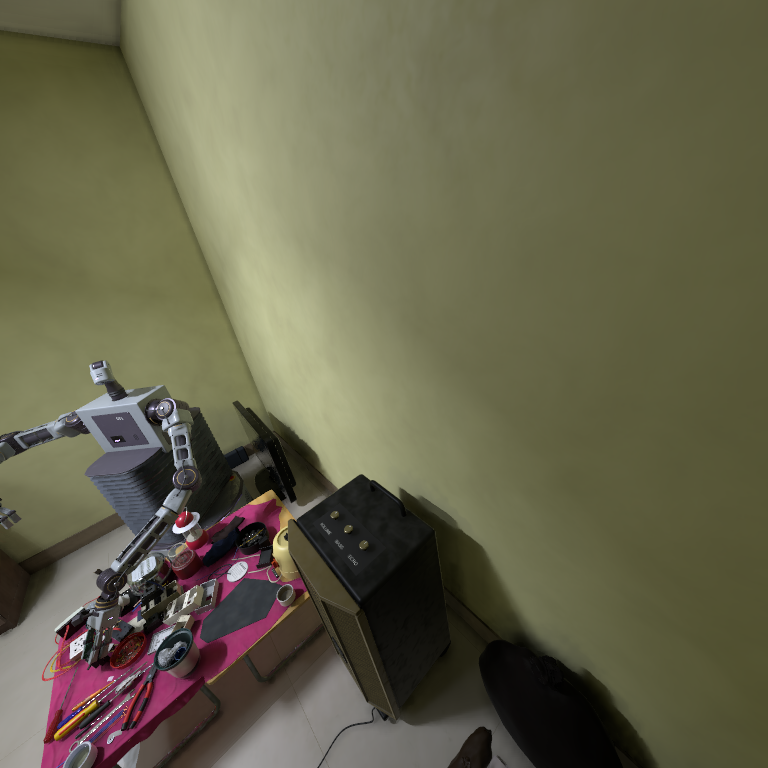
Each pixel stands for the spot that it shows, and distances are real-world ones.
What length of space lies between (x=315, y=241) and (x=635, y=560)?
113.3 cm

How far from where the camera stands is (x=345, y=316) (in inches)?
40.77

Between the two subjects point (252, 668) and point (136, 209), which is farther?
point (136, 209)

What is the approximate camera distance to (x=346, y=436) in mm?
1480

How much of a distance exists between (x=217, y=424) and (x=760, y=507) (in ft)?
8.850

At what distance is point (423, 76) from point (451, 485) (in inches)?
38.03

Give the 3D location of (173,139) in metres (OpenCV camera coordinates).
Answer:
(-1.088, -1.264, 1.595)

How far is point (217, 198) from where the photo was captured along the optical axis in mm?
1471

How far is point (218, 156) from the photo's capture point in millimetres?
1270

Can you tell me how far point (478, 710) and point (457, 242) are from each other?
148.4 centimetres

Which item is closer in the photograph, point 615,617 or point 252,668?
point 615,617

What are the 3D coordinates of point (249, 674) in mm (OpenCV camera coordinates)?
(-551, 1190, 1265)

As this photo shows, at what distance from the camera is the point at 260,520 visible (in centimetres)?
159.0

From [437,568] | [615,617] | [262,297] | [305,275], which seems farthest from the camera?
[262,297]

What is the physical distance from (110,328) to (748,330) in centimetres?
259.6

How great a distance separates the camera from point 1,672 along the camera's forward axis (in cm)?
143.6

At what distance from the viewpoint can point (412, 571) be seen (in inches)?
34.97

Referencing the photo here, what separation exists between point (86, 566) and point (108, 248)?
6.305 ft

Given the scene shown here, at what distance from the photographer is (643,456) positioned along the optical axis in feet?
1.673

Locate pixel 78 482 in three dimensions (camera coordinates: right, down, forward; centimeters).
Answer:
(-193.4, 62.4, 195.4)

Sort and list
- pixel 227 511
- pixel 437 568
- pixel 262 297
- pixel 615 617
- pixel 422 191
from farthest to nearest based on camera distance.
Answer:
pixel 227 511 > pixel 262 297 > pixel 437 568 > pixel 615 617 > pixel 422 191

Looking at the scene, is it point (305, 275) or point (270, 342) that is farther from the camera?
point (270, 342)

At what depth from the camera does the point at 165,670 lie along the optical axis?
0.969 m
